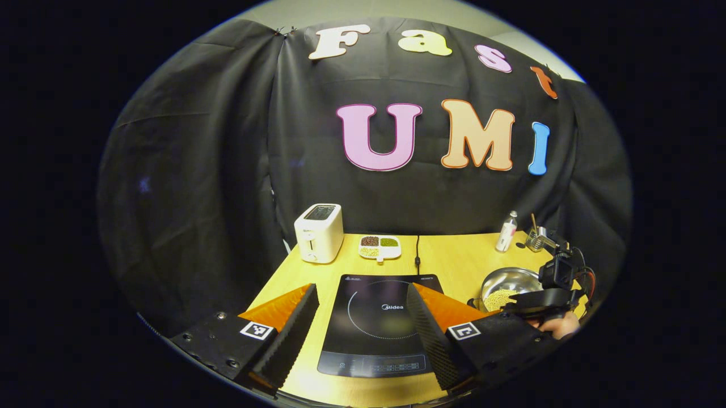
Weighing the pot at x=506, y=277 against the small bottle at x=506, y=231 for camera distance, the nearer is the pot.
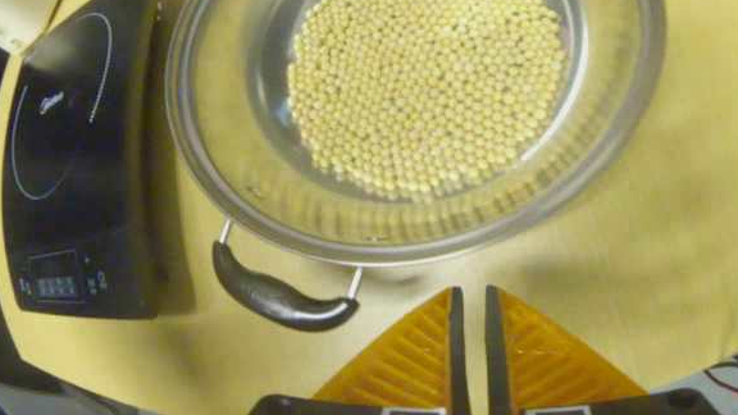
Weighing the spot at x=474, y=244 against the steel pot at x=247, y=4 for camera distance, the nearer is the spot at x=474, y=244.
